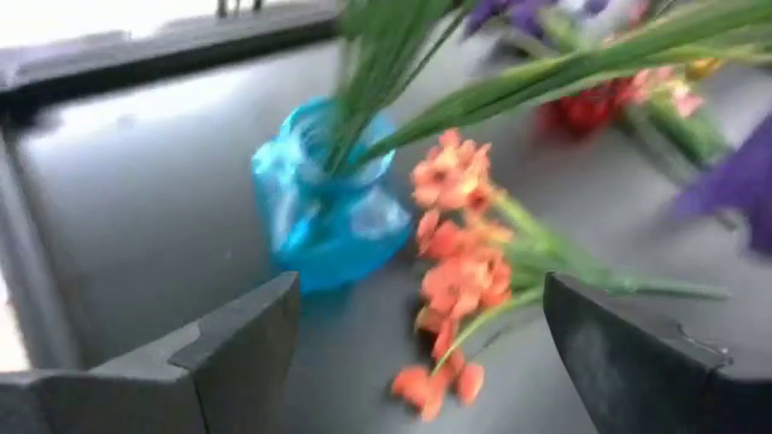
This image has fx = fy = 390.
sideways offset the blue vase at (326,217) vs gripper
Answer: 4.0 centimeters to the left
The blue vase at (326,217): still ahead of the fingertips after they advance 4 centimeters in the direction they face? (yes/no)
Answer: yes
